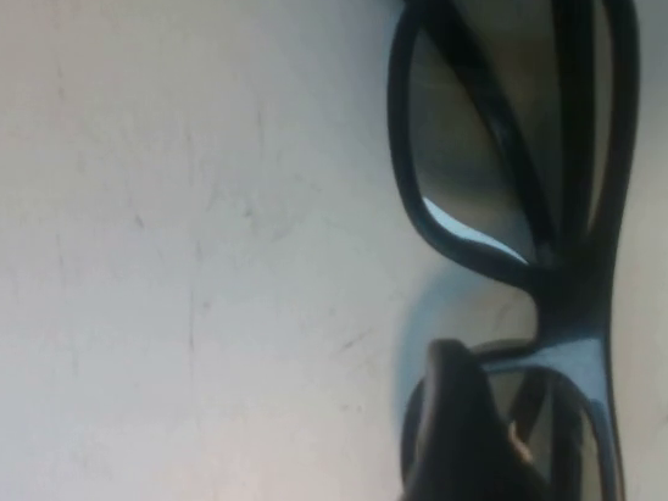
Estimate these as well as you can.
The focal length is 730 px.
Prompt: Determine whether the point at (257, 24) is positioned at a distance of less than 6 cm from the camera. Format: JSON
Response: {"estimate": false}

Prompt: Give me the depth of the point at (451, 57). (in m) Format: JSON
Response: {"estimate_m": 0.159}

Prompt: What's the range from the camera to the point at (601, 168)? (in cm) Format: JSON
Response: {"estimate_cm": 16.7}

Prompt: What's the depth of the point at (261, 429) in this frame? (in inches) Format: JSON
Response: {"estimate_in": 7.0}

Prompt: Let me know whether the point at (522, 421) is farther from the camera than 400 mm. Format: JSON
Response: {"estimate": false}

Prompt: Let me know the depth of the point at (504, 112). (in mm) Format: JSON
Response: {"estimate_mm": 163}

